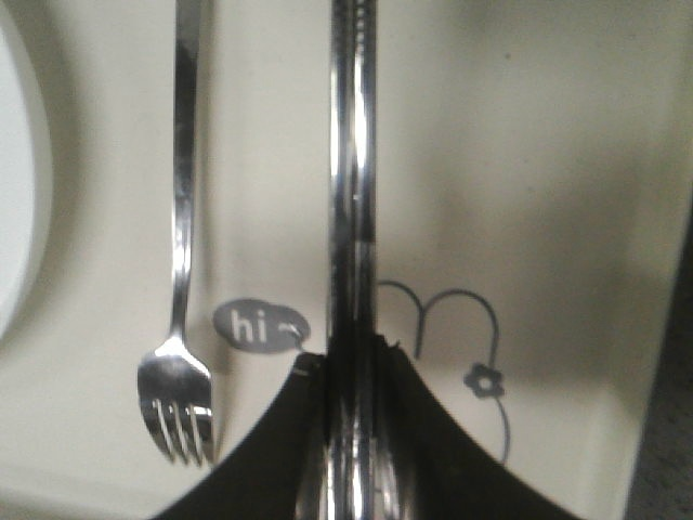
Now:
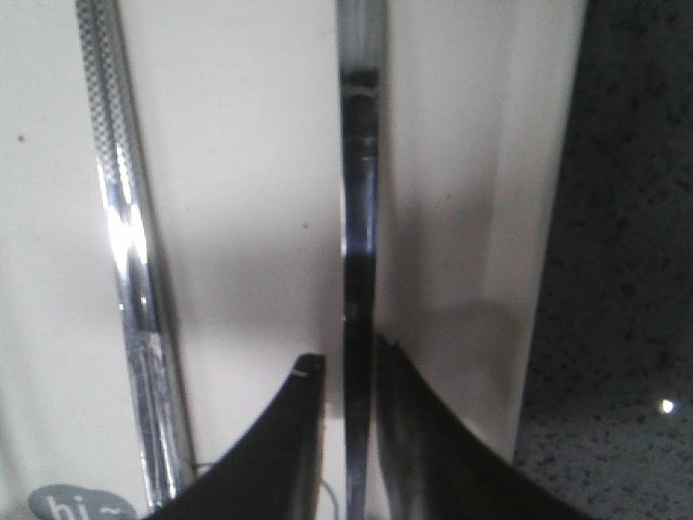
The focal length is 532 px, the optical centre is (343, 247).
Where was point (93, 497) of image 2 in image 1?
[275, 314]
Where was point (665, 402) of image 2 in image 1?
out of view
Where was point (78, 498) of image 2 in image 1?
[261, 314]
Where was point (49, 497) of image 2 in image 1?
[233, 311]
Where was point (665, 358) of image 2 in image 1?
out of view
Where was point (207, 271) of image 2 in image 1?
[418, 98]
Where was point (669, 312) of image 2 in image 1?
out of view
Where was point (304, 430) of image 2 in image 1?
on the gripper
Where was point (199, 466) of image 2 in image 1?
[377, 285]
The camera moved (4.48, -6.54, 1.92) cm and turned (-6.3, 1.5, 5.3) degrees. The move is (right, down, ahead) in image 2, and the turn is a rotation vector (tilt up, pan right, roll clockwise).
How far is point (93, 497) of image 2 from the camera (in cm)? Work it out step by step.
Match in image 1: (275, 314)
Lens distortion: small
Without the rotation = (275, 314) rotated by (6.3, -1.5, -5.3) degrees = (265, 262)
Disparity in y = 262 - 497 = -235 px
Pixels from centre = 262 - 247 = 15 px
Depth = (focal length · move down - pixels from centre · move ahead) / disparity = (532 · (-6.54) - 15 · 1.92) / (-235) = (-3479.28 - 28.8) / (-235) = -3508.08 / (-235) = 14.9 cm
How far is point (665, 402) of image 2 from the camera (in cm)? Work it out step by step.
Match in image 1: out of view, so can't triangulate
Depth by eye ≈ 12.8 cm
